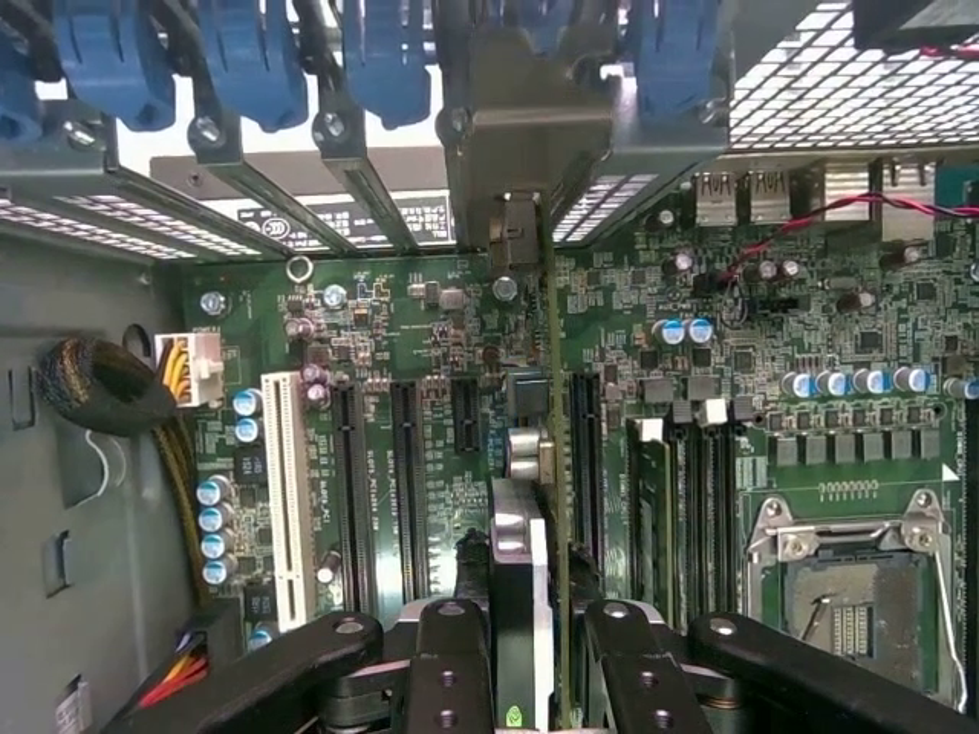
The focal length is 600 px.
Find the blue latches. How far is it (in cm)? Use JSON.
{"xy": [247, 60], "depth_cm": 8.3}
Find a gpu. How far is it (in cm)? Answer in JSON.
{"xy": [523, 549], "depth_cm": 12.7}
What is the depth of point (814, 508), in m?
0.215
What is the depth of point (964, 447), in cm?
21.5
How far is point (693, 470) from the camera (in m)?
0.207
